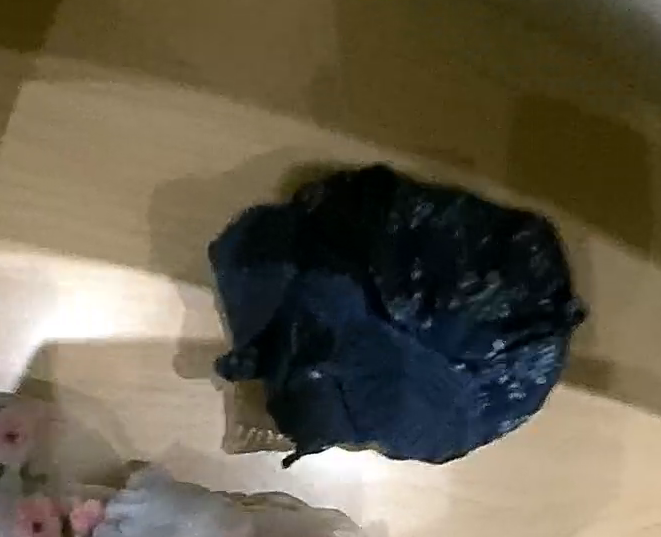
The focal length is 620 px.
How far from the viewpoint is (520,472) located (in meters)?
0.175

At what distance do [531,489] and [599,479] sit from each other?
1.17 inches

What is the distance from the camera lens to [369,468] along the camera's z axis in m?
0.161

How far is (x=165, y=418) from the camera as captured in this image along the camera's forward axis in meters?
0.147

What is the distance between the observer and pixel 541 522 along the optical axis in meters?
0.174

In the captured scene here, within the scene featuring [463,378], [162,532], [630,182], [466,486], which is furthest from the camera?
[630,182]

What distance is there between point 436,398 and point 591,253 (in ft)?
0.322

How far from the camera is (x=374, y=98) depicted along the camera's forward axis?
18.3 centimetres

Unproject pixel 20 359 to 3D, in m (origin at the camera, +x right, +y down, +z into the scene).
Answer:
(-0.077, 0.020, 0.138)

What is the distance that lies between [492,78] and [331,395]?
0.130 m

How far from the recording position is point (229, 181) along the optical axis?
0.164 m

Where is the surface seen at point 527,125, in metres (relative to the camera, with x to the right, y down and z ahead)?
(0.067, -0.051, 0.200)

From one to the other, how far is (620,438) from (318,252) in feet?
0.434

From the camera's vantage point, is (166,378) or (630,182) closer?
(166,378)

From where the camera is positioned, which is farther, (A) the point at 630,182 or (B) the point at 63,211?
(A) the point at 630,182

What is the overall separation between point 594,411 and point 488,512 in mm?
52

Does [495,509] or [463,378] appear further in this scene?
[495,509]

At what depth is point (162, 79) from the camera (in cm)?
16.5

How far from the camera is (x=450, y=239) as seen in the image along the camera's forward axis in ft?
0.475

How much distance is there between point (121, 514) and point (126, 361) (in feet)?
0.146

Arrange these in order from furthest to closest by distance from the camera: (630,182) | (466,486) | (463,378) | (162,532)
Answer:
1. (630,182)
2. (466,486)
3. (463,378)
4. (162,532)

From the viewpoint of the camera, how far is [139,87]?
0.162m

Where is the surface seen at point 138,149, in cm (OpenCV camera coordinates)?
(-5.1, -3.4, 15.9)
